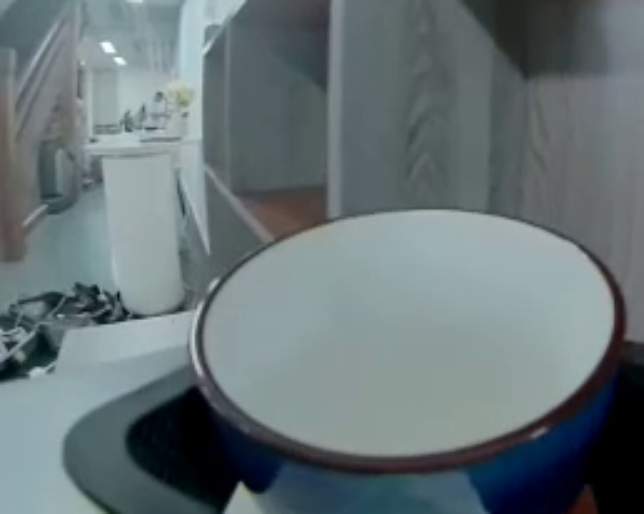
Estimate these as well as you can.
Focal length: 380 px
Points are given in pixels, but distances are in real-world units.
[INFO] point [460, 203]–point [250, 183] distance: 0.319m
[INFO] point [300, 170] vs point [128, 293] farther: Point [128, 293]
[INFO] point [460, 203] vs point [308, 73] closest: Point [460, 203]
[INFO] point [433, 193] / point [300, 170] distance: 0.319m
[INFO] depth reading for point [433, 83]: 0.172m
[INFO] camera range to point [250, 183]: 0.469m
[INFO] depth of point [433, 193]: 0.193m
